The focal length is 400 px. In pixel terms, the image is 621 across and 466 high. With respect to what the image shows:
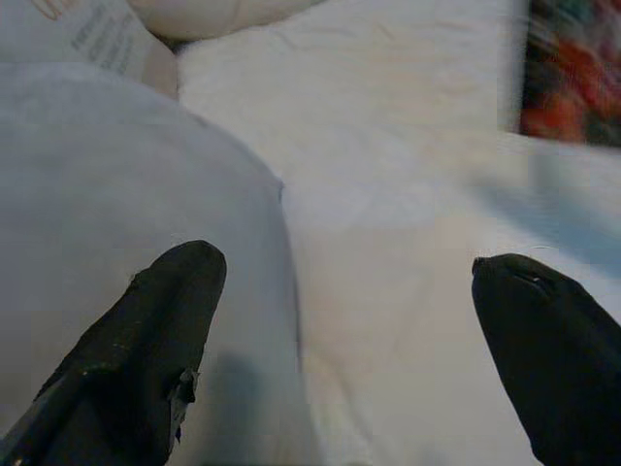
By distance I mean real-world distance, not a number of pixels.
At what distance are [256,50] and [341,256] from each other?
629 mm

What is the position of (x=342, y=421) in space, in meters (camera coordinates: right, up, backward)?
(0.019, -0.124, -0.263)

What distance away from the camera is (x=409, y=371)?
0.28 metres

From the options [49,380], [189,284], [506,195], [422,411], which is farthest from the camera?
[506,195]

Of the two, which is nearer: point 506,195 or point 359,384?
point 359,384

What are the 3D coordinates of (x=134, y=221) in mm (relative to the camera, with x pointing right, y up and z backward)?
(-78, 5, -174)

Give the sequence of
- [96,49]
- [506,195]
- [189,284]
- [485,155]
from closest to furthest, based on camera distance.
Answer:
[189,284] < [506,195] < [485,155] < [96,49]

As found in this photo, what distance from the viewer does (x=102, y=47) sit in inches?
22.00

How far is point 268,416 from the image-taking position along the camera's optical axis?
0.17m

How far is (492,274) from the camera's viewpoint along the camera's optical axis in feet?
0.31

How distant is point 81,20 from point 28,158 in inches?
19.15

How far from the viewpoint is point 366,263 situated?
1.160 ft

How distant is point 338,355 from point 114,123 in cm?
21.5

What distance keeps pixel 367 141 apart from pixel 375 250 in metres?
0.19

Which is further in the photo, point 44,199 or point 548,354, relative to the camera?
point 44,199

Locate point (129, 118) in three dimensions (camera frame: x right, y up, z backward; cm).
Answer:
(-11.2, 7.0, -24.3)

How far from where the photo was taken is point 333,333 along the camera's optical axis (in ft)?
1.02

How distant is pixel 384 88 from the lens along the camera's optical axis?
1.939 ft

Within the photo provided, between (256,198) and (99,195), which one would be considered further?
(256,198)

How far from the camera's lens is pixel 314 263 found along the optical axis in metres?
0.37

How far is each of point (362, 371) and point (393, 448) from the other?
53 mm

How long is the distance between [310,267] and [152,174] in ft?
0.60

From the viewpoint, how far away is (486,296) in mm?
96
